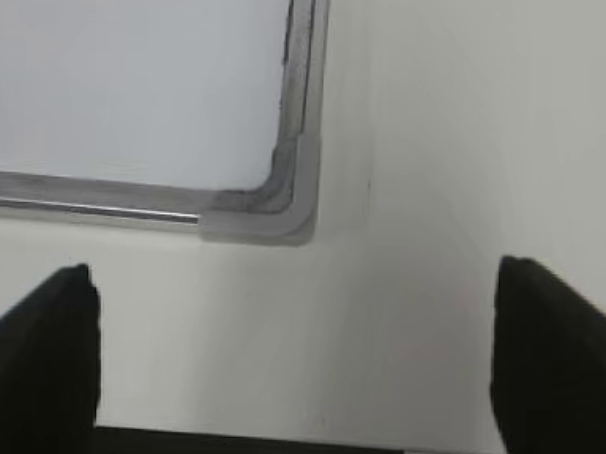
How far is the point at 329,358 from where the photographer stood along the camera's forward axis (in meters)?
0.31

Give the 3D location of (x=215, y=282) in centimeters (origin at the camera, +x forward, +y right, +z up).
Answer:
(31.9, -3.6, -2.3)

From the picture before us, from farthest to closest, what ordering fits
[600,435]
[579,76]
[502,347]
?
1. [579,76]
2. [502,347]
3. [600,435]

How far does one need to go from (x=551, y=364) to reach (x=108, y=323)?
0.785ft

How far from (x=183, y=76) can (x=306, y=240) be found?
9.2 cm

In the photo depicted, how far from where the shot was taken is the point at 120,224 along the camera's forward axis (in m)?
0.32

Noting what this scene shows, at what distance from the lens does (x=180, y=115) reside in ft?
1.09

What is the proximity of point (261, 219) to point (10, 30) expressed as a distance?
0.15 m

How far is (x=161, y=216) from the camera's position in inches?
12.40

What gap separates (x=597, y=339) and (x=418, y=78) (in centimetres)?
26.6

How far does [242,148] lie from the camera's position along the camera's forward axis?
0.33m

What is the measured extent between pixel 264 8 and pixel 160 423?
0.18m

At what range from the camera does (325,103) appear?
344 millimetres

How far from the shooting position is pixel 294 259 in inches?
12.68

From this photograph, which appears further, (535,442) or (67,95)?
(67,95)

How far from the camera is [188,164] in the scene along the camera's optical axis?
1.070 feet

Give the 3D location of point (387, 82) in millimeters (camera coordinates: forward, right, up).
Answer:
(347, 38, 66)

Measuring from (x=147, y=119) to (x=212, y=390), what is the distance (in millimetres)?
117

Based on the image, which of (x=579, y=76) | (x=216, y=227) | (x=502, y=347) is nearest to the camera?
(x=502, y=347)

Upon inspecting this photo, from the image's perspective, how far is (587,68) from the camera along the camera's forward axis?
35.2 centimetres

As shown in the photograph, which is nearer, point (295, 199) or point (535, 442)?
point (535, 442)

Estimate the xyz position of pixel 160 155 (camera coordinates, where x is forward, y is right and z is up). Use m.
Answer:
(0.327, -0.061, 0.031)

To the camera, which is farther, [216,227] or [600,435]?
[216,227]
